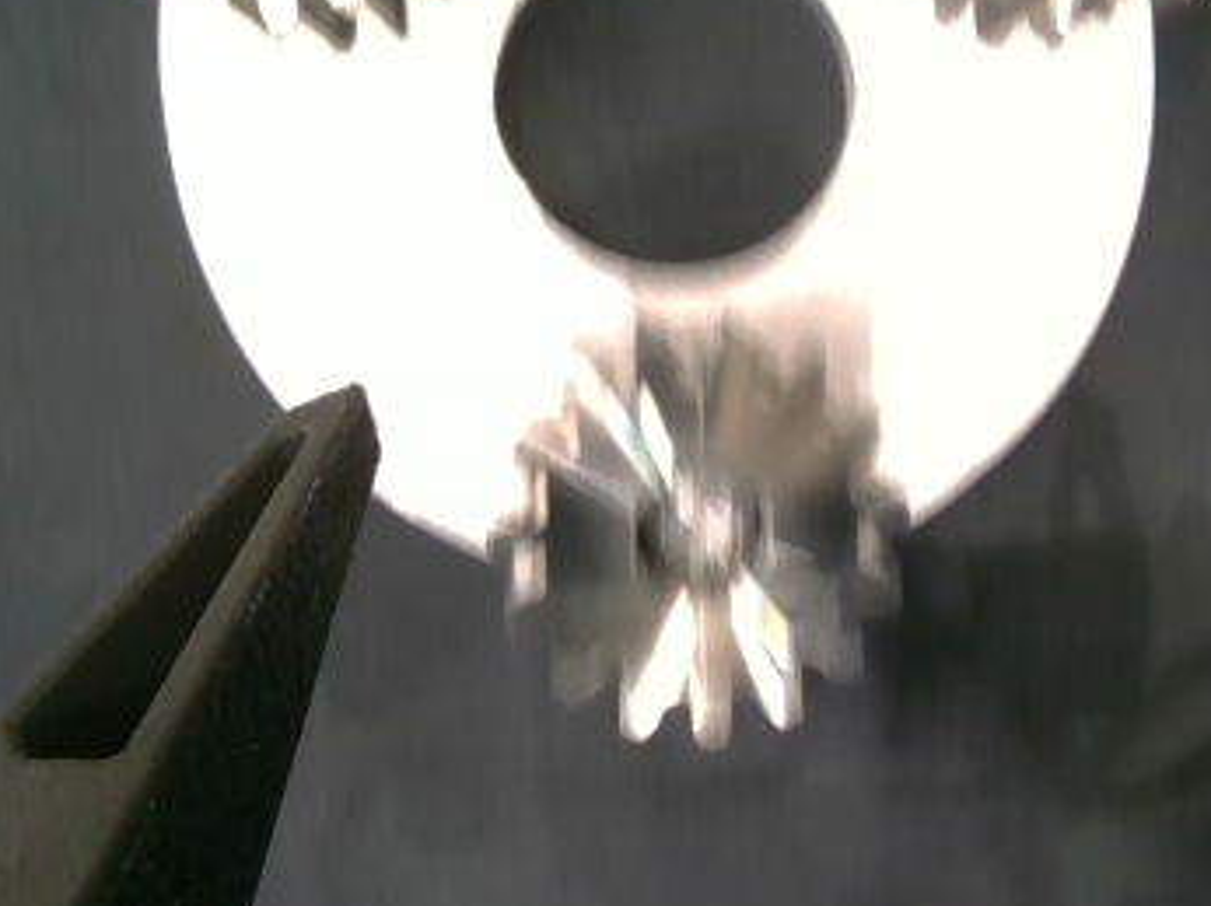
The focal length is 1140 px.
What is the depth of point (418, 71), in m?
0.152
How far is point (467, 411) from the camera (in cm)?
16.1
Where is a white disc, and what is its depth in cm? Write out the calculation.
Location: (400, 278)
Endpoints: (187, 220), (1147, 144)
Size in pixels = sqrt((1147 - 187)^2 + (220 - 144)^2) = 963 px
Physical size ≈ 13.5 cm
Depth = focal length * physical size / size in pixels = 1140 * 13.5 / 963 = 16.0 cm
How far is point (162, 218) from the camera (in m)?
0.159
